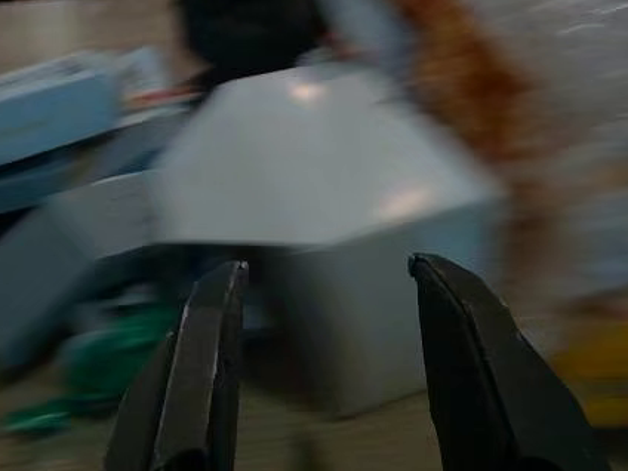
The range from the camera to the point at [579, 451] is 70 mm.
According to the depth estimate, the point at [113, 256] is 165 mm from the camera.
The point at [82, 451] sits 146 mm from the camera.
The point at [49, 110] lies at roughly 246 mm from the camera.
